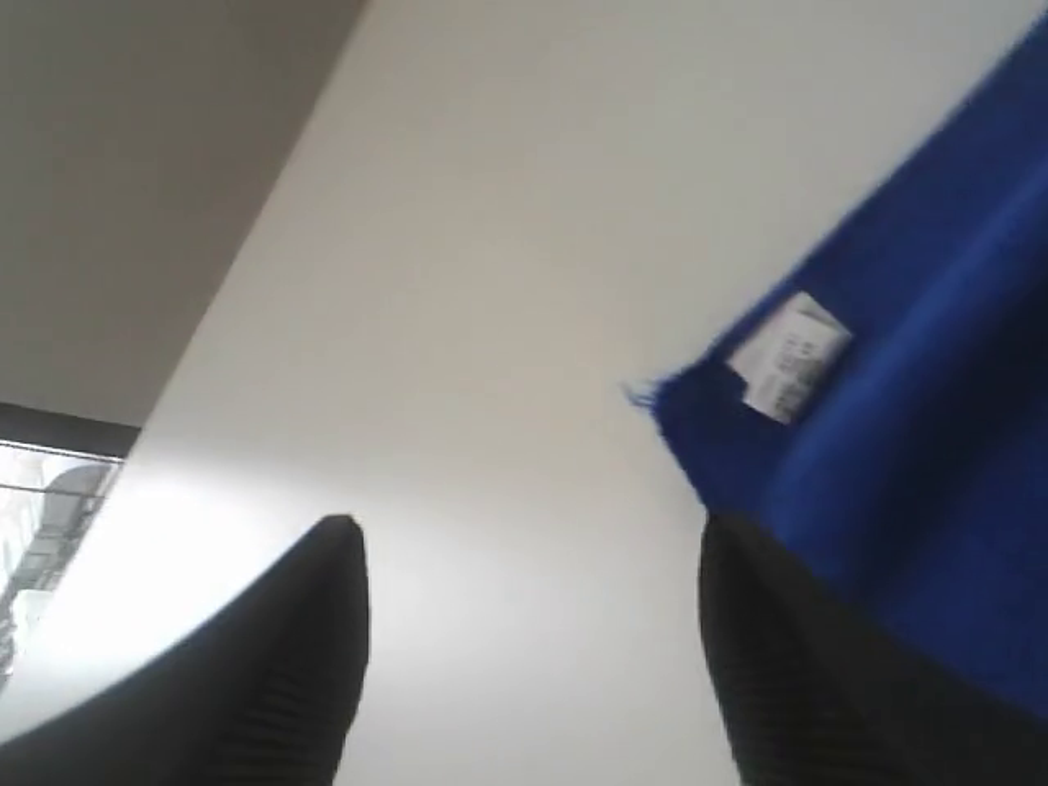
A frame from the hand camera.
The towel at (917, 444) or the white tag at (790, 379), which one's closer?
It's the towel.

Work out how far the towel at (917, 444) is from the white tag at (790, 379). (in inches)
It's about 1.3 inches.

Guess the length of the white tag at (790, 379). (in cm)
That's around 3.0 centimeters.

